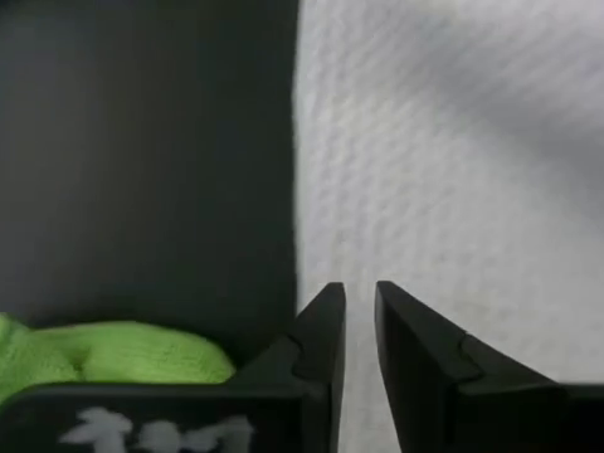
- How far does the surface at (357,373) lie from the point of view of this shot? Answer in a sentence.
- The camera is separated from the surface at (357,373) by 4.7 inches.
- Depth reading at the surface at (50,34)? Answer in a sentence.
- The range from the camera to the surface at (50,34) is 7.1 inches.
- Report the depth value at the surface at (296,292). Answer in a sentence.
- The surface at (296,292) appears at a camera distance of 5.6 inches.
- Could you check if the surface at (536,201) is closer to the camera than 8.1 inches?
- Yes
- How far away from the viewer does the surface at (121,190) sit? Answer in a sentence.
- The z-distance from the camera to the surface at (121,190) is 6.3 inches.
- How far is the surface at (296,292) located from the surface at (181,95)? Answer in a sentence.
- Measured point to point, the surface at (296,292) and the surface at (181,95) are 3.6 inches apart.
